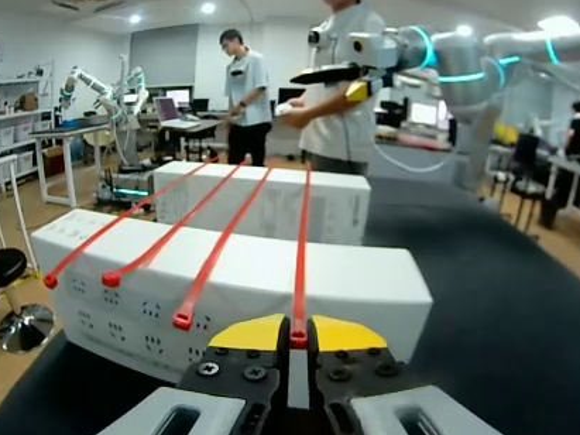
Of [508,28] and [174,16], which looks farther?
[174,16]

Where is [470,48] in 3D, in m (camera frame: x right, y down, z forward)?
(0.358, -0.327, 0.444)

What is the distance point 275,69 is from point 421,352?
17.013ft

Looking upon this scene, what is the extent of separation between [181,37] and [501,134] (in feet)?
20.80

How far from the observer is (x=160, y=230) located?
0.20 meters

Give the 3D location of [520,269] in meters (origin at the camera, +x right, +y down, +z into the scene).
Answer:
(0.360, 0.092, 0.366)

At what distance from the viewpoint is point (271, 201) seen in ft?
1.19

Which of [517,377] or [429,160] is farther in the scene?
[429,160]

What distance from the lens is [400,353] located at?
158 mm

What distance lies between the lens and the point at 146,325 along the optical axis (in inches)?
6.83

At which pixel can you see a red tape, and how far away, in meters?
[302,249], 0.185 meters

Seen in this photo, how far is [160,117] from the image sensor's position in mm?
2288

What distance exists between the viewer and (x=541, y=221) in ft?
8.85

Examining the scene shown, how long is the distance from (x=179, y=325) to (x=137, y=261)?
0.175 ft

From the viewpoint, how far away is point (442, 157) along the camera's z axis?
1713mm

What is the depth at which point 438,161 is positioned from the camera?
1.72 metres

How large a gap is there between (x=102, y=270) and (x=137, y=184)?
8.438 ft

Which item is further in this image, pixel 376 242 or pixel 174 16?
pixel 174 16
